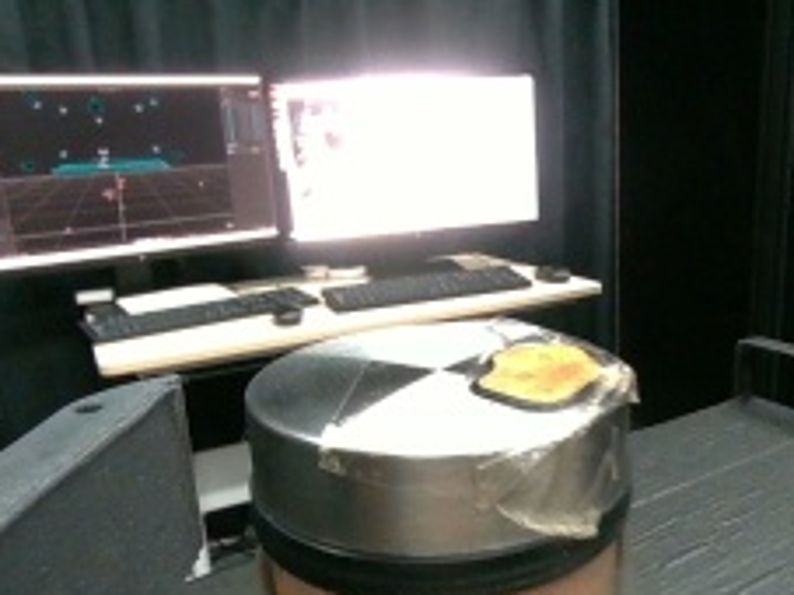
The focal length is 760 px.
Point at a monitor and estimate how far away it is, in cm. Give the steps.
Location: (106, 166)
Edges: (94, 73), (112, 262)
Apparent span = √((112 - 94)² + (262 - 73)²) = 190 px
Physical span ≈ 43.1 cm
Distance = focal length × physical span / apparent span = 760 × 43.1 / 190 = 172.4 cm
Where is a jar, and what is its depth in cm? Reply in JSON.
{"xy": [442, 477], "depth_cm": 8.5}
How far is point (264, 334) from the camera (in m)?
1.54
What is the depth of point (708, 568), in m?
0.23
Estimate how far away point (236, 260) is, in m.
2.07
